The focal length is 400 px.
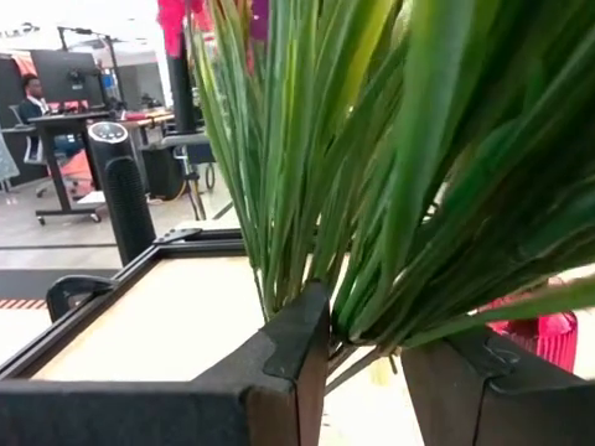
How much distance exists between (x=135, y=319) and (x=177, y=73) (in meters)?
0.653

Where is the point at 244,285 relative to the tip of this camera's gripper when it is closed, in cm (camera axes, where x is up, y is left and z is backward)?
(-6.1, 8.6, -42.1)

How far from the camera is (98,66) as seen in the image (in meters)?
3.767

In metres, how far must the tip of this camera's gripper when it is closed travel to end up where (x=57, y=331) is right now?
0.435

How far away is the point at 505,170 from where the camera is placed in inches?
2.41

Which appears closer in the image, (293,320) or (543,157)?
(543,157)

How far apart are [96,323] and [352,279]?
0.470 m

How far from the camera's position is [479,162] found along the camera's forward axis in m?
0.063

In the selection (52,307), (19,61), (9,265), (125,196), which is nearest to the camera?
(52,307)

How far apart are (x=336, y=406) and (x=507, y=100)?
0.984 ft

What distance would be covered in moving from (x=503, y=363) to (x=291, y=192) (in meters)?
0.053

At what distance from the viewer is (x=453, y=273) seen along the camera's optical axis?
0.071 meters

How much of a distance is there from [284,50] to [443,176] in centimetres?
4.2

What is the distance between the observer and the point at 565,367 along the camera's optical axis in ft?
0.662

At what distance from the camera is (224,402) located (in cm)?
3.6

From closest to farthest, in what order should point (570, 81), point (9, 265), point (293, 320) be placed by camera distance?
point (570, 81) → point (293, 320) → point (9, 265)

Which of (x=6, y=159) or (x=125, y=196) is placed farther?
(x=6, y=159)

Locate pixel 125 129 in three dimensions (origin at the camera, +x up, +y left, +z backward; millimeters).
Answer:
(327, 596, -1447)

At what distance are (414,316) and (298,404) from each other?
0.032m

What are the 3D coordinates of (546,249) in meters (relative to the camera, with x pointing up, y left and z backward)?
(-0.004, -0.040, -0.061)

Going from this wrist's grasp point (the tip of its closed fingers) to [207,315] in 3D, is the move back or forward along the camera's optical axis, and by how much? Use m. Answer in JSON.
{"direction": "forward", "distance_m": 0.358}

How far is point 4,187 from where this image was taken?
5.107 metres

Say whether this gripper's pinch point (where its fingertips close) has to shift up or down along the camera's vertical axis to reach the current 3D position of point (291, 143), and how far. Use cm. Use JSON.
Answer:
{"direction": "up", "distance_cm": 3.7}

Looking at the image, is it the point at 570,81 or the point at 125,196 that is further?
the point at 125,196

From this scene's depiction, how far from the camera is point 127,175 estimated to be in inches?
55.21

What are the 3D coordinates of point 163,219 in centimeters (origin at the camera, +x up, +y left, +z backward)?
(2.6, 112.8, -348.2)

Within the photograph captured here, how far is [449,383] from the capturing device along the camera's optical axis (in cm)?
6.8
